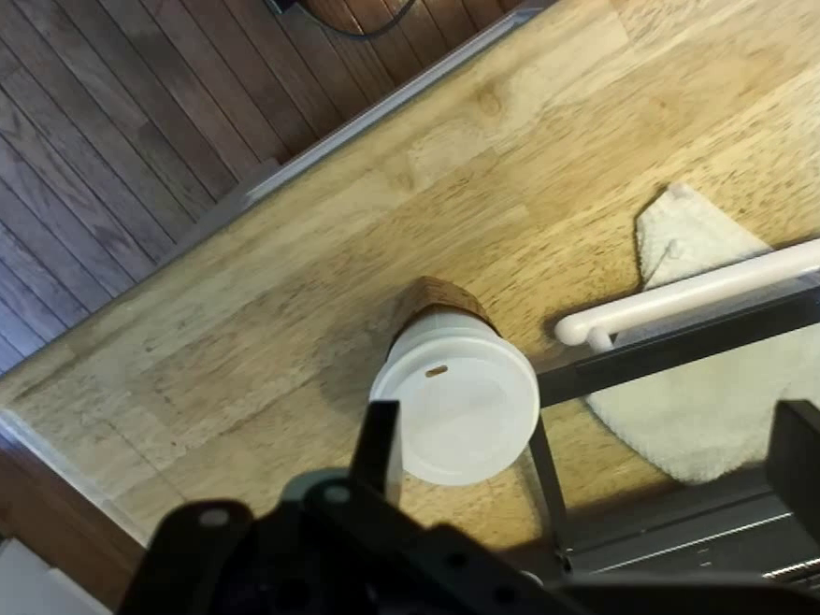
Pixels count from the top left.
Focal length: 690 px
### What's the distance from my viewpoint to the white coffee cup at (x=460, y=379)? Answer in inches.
Its depth is about 13.3 inches.

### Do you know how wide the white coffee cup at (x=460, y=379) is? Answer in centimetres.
I'd put it at 8.4 centimetres.

